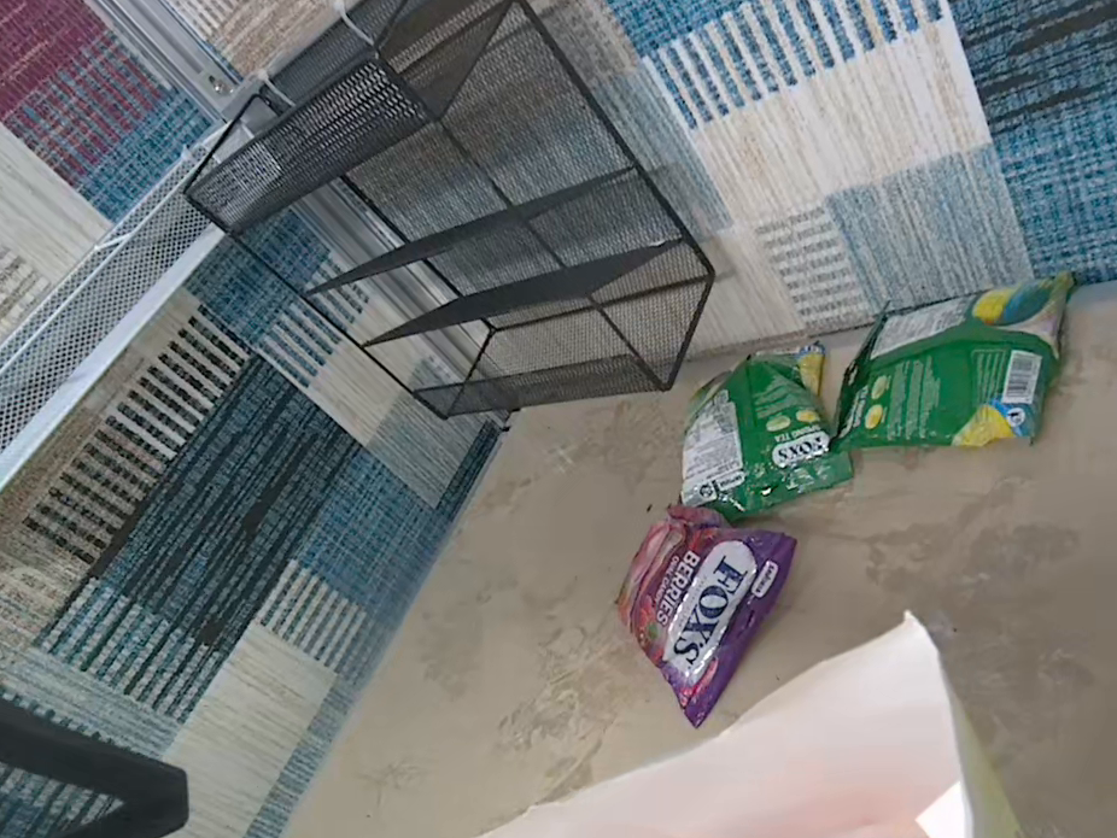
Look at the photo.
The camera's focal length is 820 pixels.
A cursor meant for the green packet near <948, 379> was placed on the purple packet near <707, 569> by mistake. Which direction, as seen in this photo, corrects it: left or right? Right
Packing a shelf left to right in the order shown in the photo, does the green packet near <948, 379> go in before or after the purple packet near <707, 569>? After
